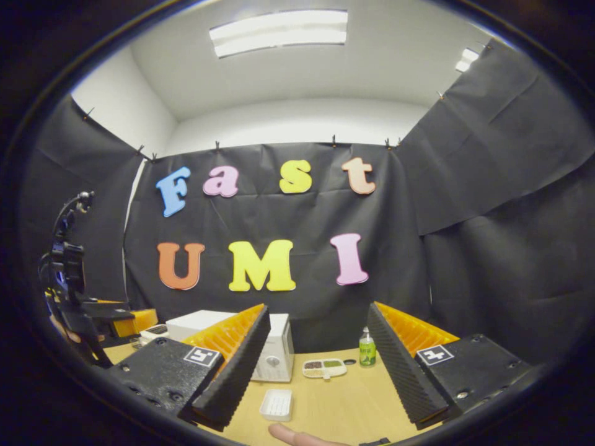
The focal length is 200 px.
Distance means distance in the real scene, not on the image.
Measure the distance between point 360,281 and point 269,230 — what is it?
1.949 feet

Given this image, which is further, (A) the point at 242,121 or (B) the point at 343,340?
(A) the point at 242,121

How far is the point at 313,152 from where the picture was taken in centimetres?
127.7

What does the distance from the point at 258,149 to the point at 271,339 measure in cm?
122.6

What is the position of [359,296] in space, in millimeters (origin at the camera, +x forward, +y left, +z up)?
(974, -333, -454)

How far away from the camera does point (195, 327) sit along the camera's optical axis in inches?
21.39

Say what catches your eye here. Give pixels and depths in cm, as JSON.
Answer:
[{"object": "food tray", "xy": [323, 368], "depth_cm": 55.9}]

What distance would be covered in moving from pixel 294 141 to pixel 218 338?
1.44 meters

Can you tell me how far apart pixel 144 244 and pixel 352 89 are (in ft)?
7.66

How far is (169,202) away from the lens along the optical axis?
42.07 inches

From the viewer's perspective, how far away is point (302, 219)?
113.2cm

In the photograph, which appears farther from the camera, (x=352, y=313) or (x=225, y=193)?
(x=225, y=193)

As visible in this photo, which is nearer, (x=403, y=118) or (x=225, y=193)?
(x=225, y=193)

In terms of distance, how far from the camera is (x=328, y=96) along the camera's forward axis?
1630 mm

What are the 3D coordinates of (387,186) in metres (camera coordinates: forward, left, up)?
(1.125, -0.551, 0.259)

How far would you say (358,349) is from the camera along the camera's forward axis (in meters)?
0.71

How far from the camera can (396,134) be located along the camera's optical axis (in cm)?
151.0

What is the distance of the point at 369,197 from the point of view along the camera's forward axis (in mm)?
1140
